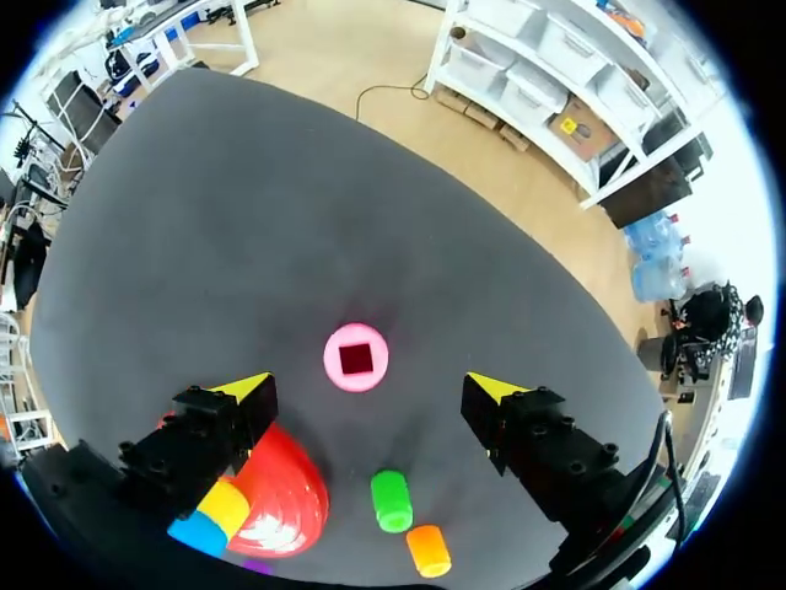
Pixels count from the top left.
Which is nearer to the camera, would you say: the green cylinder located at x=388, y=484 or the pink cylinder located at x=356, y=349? pink cylinder
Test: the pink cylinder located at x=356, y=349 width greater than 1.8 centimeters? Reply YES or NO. YES
